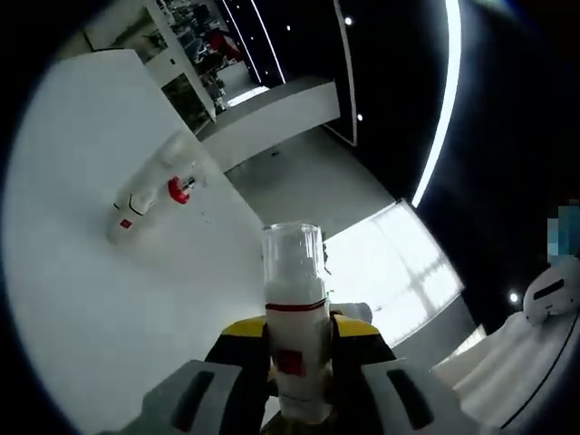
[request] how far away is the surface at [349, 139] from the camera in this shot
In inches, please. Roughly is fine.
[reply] It's roughly 122 inches from the lens.
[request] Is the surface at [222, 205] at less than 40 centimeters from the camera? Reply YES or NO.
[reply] NO
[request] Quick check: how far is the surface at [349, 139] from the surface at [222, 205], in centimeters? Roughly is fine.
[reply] approx 302 centimeters
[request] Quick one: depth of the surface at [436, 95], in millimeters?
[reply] 1241 millimeters.
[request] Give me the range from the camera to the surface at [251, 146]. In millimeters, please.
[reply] Estimated at 2572 millimeters.
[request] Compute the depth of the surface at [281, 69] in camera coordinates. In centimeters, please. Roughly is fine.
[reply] I'd say 343 centimeters.
